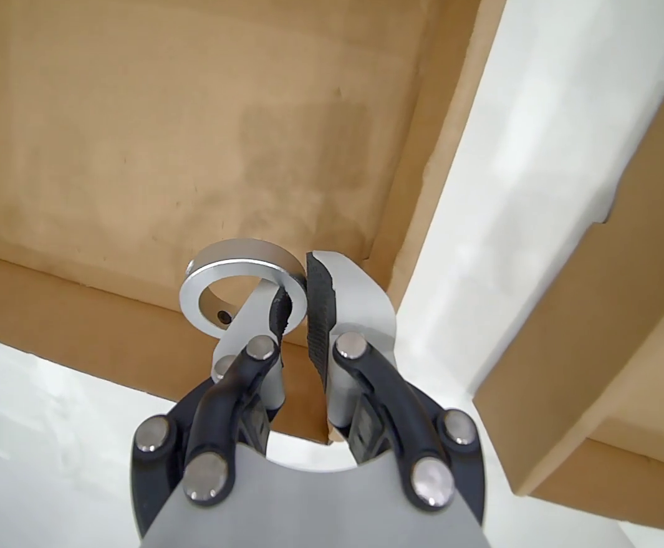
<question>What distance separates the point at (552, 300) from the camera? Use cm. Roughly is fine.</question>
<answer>17 cm</answer>
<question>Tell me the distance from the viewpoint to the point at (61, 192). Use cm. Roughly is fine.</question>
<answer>18 cm</answer>
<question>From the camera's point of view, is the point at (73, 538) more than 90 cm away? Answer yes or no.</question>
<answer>no</answer>
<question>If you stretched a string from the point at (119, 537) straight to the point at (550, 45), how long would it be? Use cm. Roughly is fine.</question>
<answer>64 cm</answer>
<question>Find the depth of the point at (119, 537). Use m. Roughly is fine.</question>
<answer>0.36 m</answer>
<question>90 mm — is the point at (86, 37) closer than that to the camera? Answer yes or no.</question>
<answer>no</answer>
